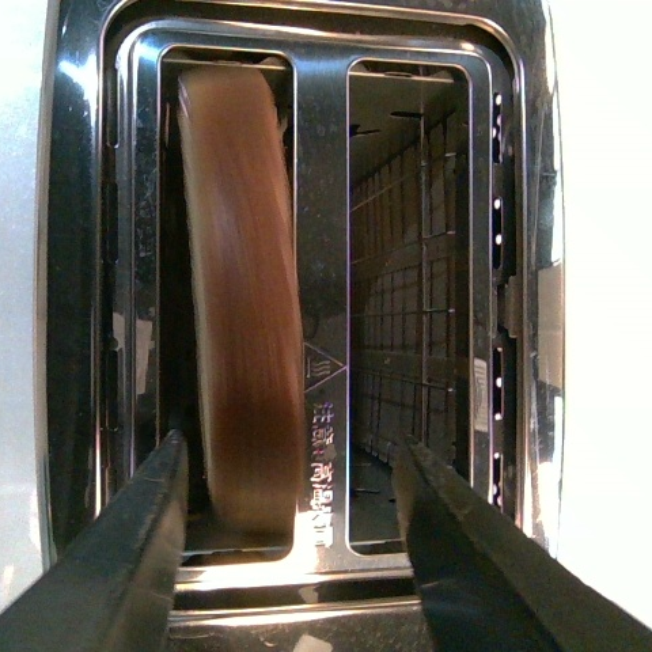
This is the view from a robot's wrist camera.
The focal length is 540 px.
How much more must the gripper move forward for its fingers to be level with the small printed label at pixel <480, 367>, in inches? 2.5
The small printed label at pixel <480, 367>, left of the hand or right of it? right
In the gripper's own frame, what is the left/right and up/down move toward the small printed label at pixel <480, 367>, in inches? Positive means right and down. [2.5, 0.9]
